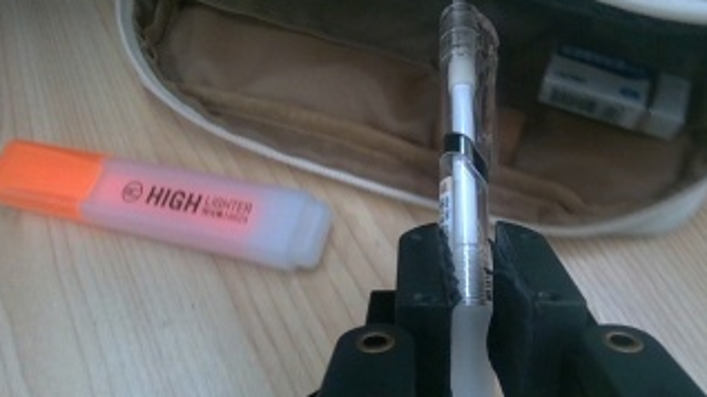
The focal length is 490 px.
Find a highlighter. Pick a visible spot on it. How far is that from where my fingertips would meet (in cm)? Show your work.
Where the fingertips would meet: pixel (463, 264), depth ≈ 11.2 cm
Highlighter: pixel (253, 221), depth ≈ 14.6 cm
Ahead = object depth − fingertip depth = 14.6 − 11.2 = 3.4 cm
Right of the fingertips ≈ -6.1 cm
Down from the fingertips ≈ -1.1 cm
Distance = √(ahead² + right² + down²) = √(3.4² + (-6.1)² + (-1.1)²) = 7.1 cm
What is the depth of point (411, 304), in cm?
7.4
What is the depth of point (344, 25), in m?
0.17
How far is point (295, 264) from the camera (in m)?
0.15
